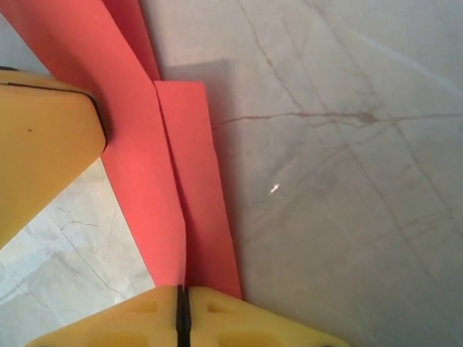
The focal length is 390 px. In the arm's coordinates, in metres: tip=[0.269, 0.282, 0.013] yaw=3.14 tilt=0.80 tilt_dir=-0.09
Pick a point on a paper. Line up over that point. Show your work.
Paper: at (133, 168)
Where the gripper would land: (196, 296)
Error right in the picture ~ -0.017 m
Error up in the picture ~ 0.031 m
Picture right, in the arm's axes = (cos(yaw), sin(yaw)) = (cos(3.14), sin(3.14)) = (-1.000, 0.002)
Picture up, in the arm's axes = (-sin(yaw), cos(yaw)) = (-0.002, -1.000)
Move = error right * picture right + error up * picture up = -0.017 * (-1.000, 0.002) + 0.031 * (-0.002, -1.000) = (0.017, -0.031) m
Goal = tip + move = (0.269, 0.282) + (0.017, -0.031) = (0.286, 0.251) m
Length of the move = sqrt(0.017**2 + (-0.031)**2) = 0.035 m
Lined up before the move (within 0.02 m)? 0.035 >= 0.02, so no
